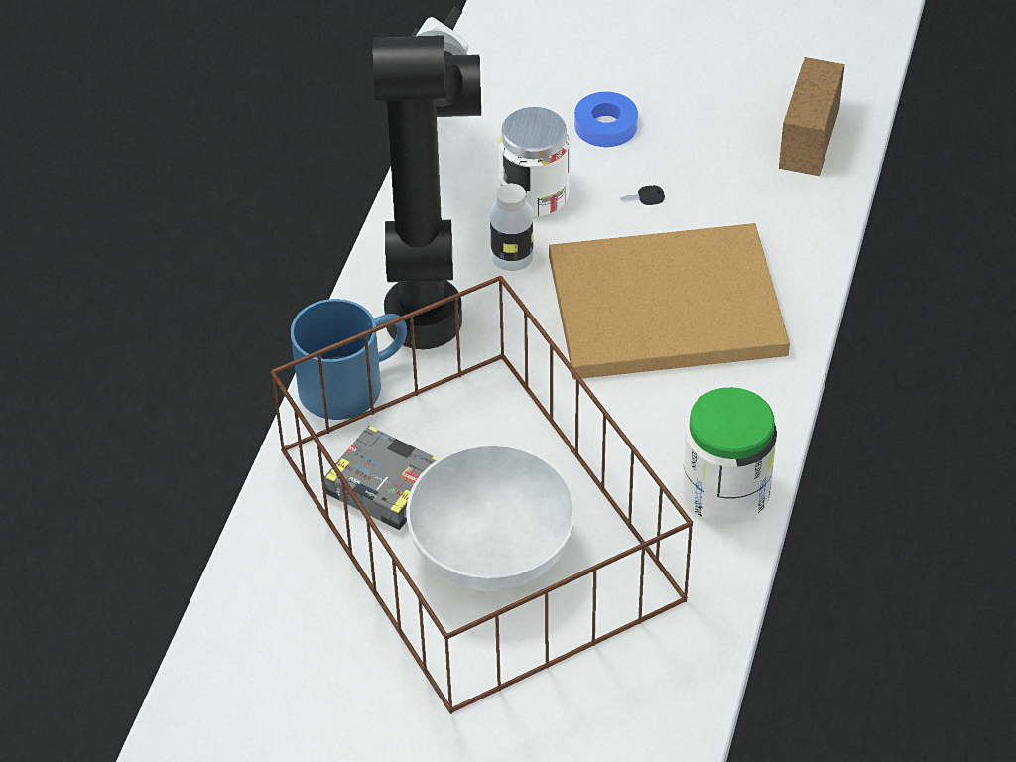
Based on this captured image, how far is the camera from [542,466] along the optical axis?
2195 mm

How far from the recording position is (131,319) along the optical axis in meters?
3.235

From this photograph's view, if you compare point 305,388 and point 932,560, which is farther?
point 932,560

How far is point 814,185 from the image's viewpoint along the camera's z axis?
251.9cm

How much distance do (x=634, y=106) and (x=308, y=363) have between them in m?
0.547

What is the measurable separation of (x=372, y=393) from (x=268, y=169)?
1.190 metres

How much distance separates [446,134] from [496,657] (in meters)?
0.742

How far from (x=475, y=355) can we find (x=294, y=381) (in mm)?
186

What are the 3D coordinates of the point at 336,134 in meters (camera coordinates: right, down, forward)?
(-0.257, -0.371, 3.479)

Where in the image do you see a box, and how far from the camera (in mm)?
(667, 301), 2381 mm

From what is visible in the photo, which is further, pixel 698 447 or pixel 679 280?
pixel 679 280

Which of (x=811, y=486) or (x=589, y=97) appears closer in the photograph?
(x=589, y=97)

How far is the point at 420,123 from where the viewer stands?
219.5 centimetres

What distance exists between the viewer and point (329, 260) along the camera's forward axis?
330.5 cm

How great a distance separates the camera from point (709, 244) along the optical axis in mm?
2433

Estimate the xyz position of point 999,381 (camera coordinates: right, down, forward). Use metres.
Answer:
(0.666, 0.001, 3.136)

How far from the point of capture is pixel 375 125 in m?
3.491

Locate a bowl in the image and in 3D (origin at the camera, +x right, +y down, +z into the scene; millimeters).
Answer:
(491, 516), at (-16, 130, 2219)

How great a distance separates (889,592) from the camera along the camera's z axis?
2.908 metres
